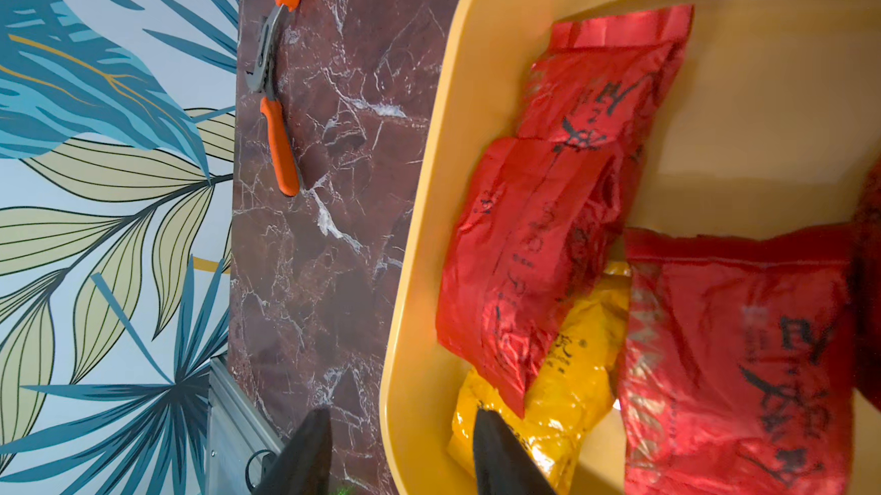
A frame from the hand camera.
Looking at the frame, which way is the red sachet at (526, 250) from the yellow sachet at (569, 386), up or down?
up
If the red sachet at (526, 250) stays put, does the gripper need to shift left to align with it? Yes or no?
no
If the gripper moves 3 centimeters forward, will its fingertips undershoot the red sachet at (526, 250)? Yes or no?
yes
